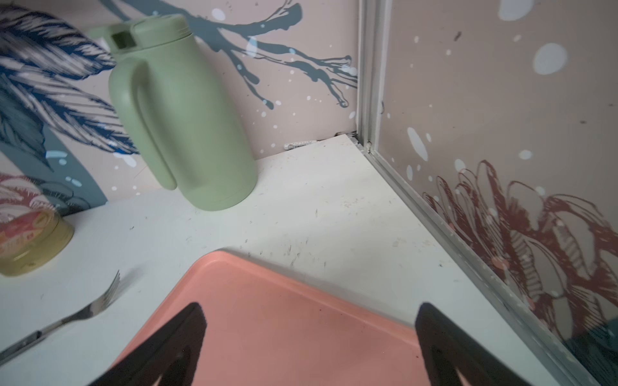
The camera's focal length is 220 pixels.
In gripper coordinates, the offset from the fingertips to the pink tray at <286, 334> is 2.6 cm left, 15.0 cm down and 8.5 cm forward.
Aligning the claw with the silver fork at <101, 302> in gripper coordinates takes 27.9 cm left and 16.6 cm down.
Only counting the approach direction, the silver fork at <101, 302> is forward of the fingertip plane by 13.2 cm.
